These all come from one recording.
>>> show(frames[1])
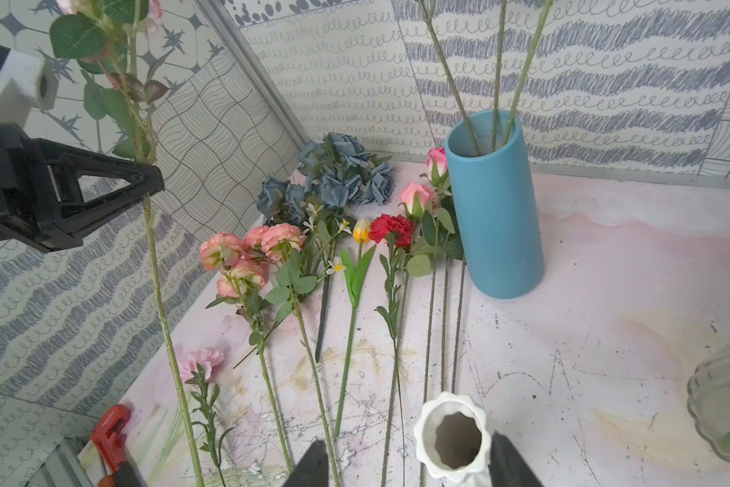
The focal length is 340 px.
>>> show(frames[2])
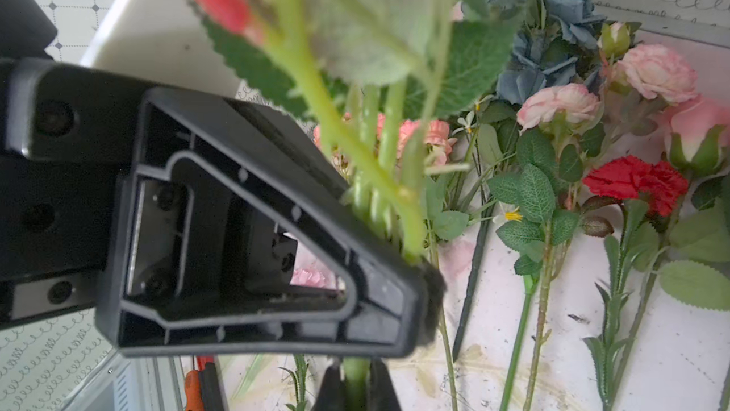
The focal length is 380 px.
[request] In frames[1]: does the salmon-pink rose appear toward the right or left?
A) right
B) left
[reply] B) left
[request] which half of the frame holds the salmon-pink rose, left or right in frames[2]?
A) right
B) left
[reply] A) right
